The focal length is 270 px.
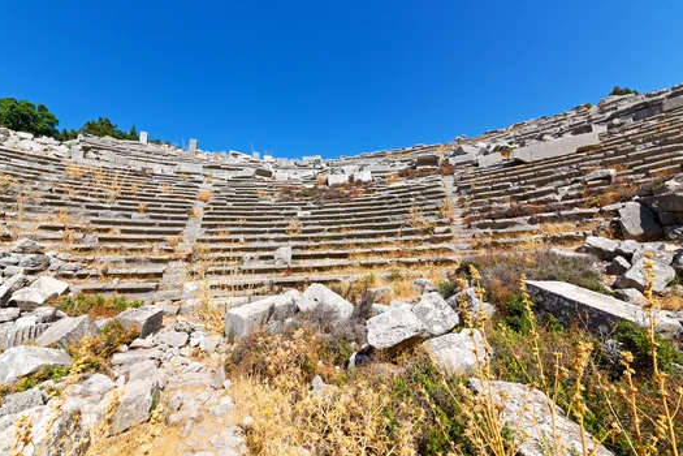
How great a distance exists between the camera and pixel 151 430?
4.79 ft

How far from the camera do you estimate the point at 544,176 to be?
10269mm

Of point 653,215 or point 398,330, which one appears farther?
point 653,215

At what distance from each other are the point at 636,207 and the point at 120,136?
3804 centimetres

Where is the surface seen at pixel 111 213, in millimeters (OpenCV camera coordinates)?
(-8017, -529, 8665)

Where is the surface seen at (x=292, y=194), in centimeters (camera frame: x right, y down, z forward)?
(-268, -177, 1377)

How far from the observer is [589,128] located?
1337cm

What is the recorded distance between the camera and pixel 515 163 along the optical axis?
41.3ft

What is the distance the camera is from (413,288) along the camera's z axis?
244 inches

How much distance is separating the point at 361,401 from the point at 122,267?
748 cm

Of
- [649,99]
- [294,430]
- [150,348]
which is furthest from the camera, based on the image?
[649,99]

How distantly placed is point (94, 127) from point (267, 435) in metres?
35.9

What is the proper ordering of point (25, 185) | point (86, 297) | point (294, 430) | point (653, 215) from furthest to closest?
1. point (25, 185)
2. point (653, 215)
3. point (86, 297)
4. point (294, 430)

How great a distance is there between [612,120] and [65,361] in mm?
20814

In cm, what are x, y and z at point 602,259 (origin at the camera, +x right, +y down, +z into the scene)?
(513, 61, 569)

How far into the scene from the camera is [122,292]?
6218 millimetres

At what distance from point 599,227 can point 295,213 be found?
30.7 feet

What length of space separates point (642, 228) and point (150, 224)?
1345 cm

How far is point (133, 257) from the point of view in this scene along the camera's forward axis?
23.5ft

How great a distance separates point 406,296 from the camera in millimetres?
5937

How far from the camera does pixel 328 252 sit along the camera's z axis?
835cm

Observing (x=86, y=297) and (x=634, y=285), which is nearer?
(x=634, y=285)
